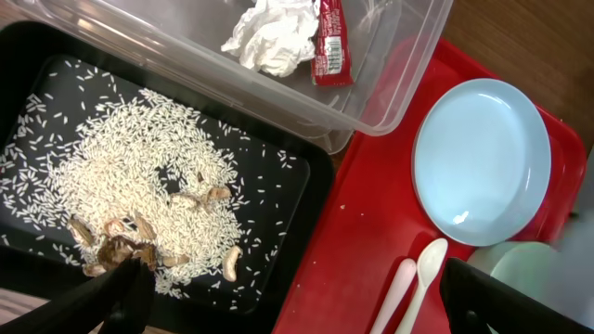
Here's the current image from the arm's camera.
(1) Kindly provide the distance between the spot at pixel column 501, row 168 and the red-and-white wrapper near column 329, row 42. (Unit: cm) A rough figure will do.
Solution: 26 cm.
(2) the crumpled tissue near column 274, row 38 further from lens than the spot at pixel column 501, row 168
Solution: No.
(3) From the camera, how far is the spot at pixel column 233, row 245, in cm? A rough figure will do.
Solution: 29 cm.
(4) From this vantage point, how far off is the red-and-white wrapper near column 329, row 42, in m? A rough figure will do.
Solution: 0.27 m.
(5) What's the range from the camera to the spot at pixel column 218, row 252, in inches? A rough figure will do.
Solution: 11 in.
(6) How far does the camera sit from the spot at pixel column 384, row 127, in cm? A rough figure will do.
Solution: 21 cm.
